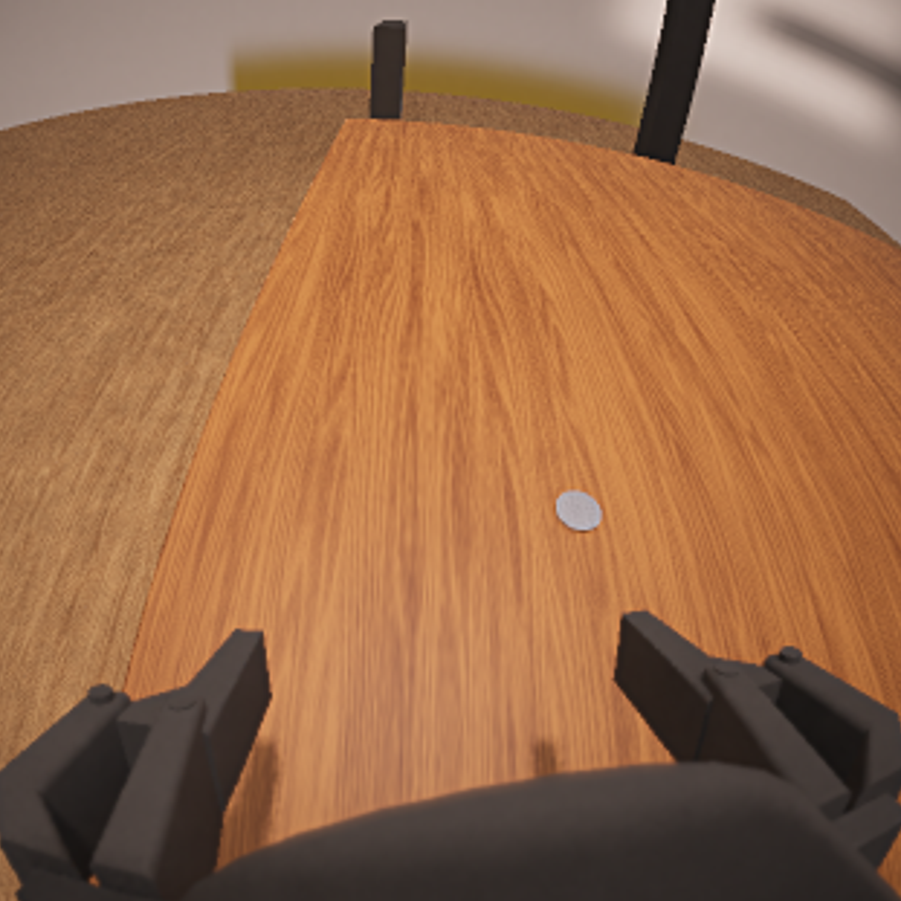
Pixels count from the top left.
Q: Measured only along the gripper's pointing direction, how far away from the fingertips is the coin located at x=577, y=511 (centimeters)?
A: 10.3 centimeters
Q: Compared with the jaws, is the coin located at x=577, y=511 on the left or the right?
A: Right
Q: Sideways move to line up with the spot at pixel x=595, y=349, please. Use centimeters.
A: Right by 10.5 centimeters
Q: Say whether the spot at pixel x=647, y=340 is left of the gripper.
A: No
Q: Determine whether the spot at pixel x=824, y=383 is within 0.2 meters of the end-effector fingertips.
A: No
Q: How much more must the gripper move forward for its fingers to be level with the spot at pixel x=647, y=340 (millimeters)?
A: 205 millimeters
